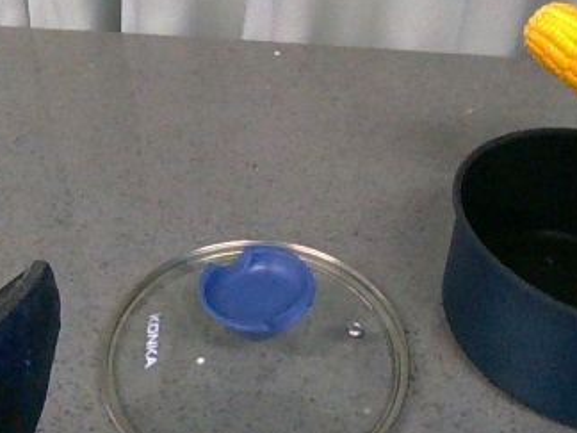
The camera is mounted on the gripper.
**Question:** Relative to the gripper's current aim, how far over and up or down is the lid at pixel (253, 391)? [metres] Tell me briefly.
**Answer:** You'd go 0.017 metres left and 0.229 metres down.

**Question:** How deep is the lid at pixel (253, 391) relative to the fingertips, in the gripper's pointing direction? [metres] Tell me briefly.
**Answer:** Still 0.179 metres.

